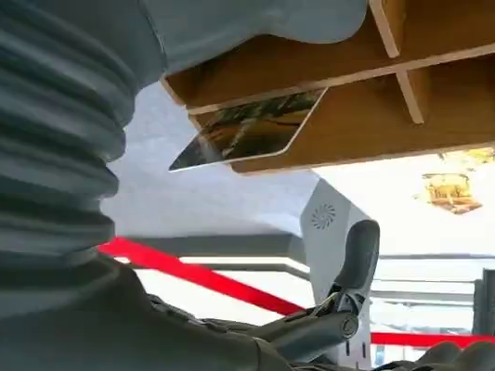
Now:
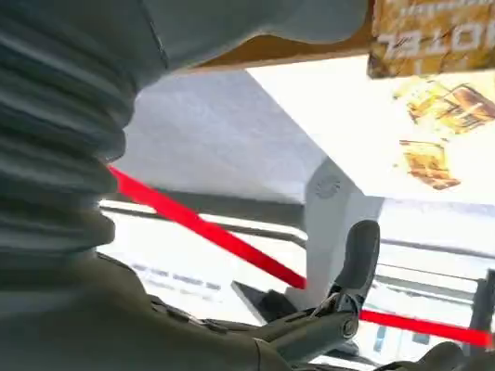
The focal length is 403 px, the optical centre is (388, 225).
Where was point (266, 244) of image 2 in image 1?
[254, 278]
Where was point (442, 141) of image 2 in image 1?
[468, 171]
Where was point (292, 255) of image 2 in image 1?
[284, 285]
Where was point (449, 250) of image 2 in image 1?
[443, 256]
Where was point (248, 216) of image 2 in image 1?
[234, 253]
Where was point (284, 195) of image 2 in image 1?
[272, 226]
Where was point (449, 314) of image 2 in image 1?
[450, 318]
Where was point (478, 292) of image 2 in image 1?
[476, 293]
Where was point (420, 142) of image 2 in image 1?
[443, 174]
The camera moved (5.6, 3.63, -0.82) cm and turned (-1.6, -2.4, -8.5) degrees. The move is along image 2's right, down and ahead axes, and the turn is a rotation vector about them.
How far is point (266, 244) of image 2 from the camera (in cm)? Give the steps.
In image 1: (254, 278)
Lens distortion: small
Without the rotation = (254, 278) rotated by (1.6, 2.4, 8.5) degrees = (267, 247)
Parallax in y = 247 - 244 = 3 px, too small to triangulate
Depth ≈ 357.5 cm
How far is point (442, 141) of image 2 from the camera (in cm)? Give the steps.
In image 1: (468, 171)
Lens distortion: small
Without the rotation = (468, 171) rotated by (1.6, 2.4, 8.5) degrees = (494, 173)
Parallax in x = 494 - 442 = 52 px
Pixels from centre = 494 - 388 = 106 px
Depth = (focal length * move right - pixels from centre * move ahead) / parallax = (403 * 5.6 - 106 * (-0.82)) / 52 = (2256.8 - (-86.92)) / 52 = 2343.72 / 52 = 45.1 cm
